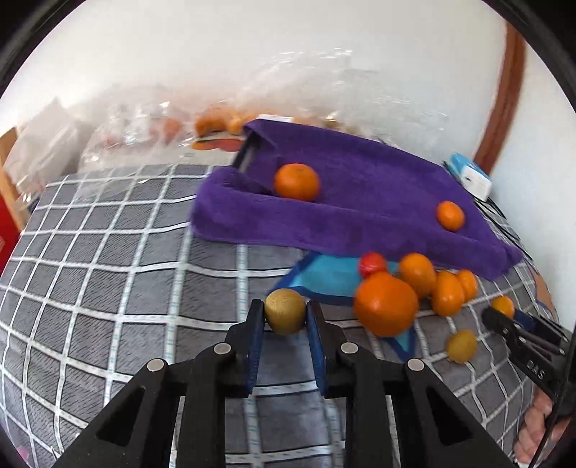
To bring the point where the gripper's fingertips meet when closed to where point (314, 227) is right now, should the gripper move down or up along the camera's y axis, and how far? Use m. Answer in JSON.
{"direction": "up", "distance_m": 0.051}

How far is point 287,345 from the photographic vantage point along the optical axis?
4.62 inches

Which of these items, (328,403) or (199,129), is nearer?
(328,403)

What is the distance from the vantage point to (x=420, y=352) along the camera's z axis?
0.399 ft

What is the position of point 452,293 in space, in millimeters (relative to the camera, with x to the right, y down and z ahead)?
(130, 33, 133)

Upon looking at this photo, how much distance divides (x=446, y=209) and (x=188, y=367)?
291 millimetres

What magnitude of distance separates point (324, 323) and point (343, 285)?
0.065m

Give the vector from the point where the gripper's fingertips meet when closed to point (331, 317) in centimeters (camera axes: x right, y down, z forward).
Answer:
(3.0, 0.8, 0.4)

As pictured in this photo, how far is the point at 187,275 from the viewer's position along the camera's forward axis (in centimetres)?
13.5

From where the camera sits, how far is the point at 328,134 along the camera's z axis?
0.285m

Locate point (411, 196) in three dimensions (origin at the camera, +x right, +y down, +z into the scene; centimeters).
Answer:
(17.1, -7.3, 25.9)

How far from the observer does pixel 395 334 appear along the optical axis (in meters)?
0.118

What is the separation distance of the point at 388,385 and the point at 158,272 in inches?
5.72

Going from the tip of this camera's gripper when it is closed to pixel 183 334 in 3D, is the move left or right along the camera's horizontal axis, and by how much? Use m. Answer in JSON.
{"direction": "left", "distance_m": 0.057}

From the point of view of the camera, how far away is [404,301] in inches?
4.48

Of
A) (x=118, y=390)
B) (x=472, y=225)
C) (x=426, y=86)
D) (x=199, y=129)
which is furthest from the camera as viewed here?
(x=426, y=86)

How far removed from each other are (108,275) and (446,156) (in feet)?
2.401

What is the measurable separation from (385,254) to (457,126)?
1.843ft

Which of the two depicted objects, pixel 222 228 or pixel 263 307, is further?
pixel 222 228

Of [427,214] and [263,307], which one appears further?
[427,214]

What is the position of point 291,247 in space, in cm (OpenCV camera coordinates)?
(0.5, -0.2, 16.8)

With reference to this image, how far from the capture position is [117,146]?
0.201 metres

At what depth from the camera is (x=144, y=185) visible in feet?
0.629

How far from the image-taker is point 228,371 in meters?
0.068

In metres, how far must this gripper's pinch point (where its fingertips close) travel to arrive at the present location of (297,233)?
0.056

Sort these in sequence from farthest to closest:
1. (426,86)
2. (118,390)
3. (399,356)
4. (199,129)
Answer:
(426,86)
(199,129)
(399,356)
(118,390)

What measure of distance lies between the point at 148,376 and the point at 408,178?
37.9 centimetres
